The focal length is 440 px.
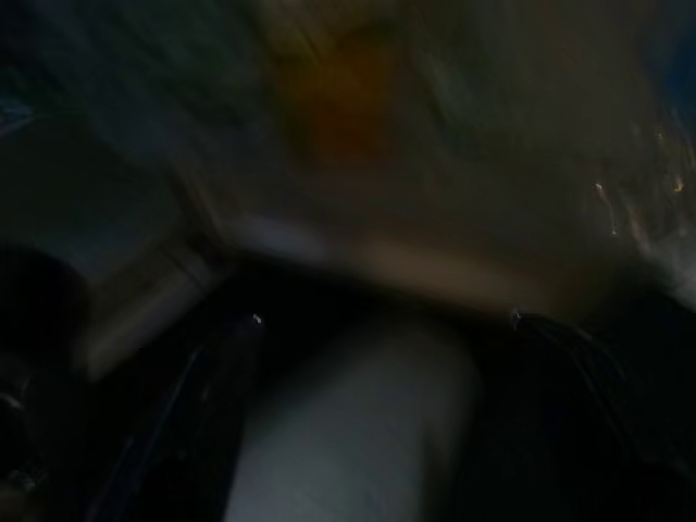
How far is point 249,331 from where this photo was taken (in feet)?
0.313

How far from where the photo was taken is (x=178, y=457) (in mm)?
68

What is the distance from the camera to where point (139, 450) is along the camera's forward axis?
0.065m

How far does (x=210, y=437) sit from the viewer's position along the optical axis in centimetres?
7.7

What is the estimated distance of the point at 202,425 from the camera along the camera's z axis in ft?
0.243

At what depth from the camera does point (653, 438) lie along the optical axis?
0.068 meters

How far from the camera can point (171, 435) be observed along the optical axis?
0.067 metres

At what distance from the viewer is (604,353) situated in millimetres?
87
